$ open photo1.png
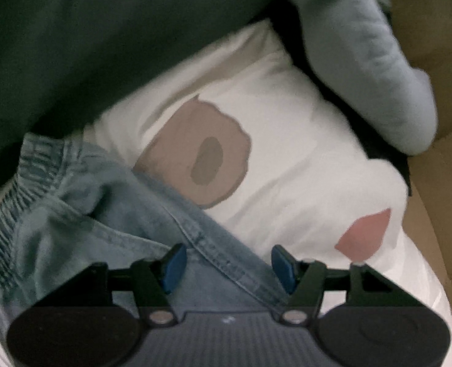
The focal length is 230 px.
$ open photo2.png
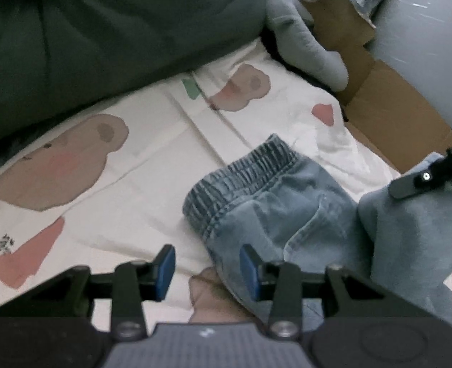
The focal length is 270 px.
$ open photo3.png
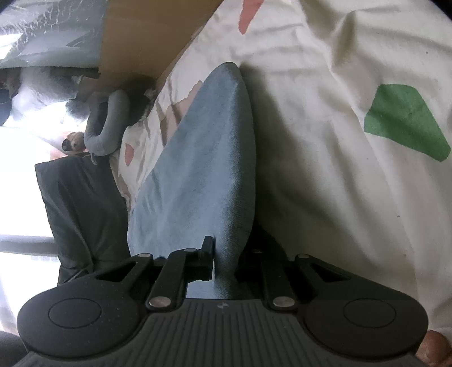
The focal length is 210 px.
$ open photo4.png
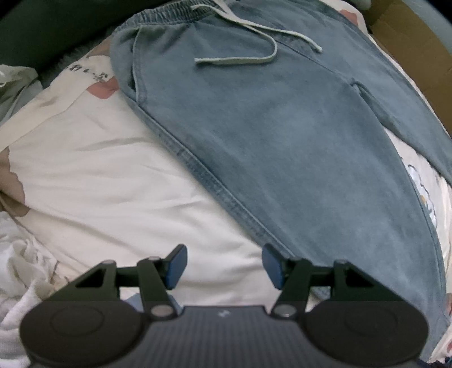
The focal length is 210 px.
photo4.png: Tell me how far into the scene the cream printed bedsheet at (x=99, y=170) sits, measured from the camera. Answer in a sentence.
The depth of the cream printed bedsheet at (x=99, y=170) is 17.9 centimeters.
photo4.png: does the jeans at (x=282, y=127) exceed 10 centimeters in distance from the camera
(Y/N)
Y.
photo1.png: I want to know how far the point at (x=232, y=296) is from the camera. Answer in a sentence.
The point at (x=232, y=296) lies at roughly 12.4 centimeters from the camera.
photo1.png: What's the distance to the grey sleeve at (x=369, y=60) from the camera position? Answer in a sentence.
The z-distance from the camera to the grey sleeve at (x=369, y=60) is 13.0 centimeters.
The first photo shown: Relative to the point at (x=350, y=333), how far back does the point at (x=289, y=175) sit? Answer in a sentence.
Taking the point at (x=350, y=333) as the reference, the point at (x=289, y=175) is farther away by 12.0 centimeters.
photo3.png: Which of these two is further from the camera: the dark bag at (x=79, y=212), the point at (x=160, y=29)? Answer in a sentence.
Of the two, the dark bag at (x=79, y=212) and the point at (x=160, y=29), the farther is the dark bag at (x=79, y=212).
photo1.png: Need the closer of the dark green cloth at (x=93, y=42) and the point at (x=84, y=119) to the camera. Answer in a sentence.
Between the dark green cloth at (x=93, y=42) and the point at (x=84, y=119), the one that comes first in depth is the dark green cloth at (x=93, y=42).
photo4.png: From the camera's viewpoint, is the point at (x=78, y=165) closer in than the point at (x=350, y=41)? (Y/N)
Y.
